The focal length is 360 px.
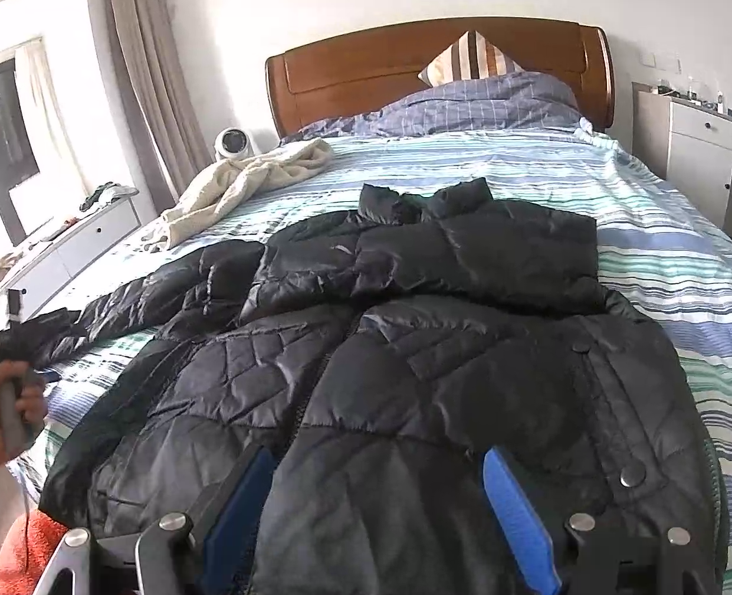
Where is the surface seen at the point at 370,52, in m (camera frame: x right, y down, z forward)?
(0.014, -1.265, 1.562)

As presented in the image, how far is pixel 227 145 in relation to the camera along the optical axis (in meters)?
2.030

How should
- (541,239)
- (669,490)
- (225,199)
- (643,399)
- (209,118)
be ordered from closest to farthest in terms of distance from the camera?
(669,490), (643,399), (541,239), (225,199), (209,118)

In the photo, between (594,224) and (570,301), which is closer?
(570,301)

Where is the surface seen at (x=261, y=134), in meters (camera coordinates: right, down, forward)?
(-0.666, -1.065, 2.123)

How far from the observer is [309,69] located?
66.87 inches

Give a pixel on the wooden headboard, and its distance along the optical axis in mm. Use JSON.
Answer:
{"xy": [363, 62], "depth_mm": 1600}

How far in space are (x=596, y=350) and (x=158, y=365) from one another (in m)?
0.383

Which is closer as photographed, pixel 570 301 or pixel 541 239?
pixel 570 301

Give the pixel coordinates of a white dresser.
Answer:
[47,261]

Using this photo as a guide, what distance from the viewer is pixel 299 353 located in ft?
0.894

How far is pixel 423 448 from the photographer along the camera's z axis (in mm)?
174

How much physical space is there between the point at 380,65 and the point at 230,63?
3.375 feet

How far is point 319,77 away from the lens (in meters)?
1.706

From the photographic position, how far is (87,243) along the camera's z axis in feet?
5.436

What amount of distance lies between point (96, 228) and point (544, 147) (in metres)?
2.257

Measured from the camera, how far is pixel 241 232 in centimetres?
67.8

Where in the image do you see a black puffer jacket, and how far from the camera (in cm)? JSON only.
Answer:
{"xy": [413, 367], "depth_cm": 23.1}

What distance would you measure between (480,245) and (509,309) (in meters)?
0.093

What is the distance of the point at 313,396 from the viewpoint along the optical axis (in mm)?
221

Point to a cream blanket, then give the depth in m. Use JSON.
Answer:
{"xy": [248, 184], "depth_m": 0.867}
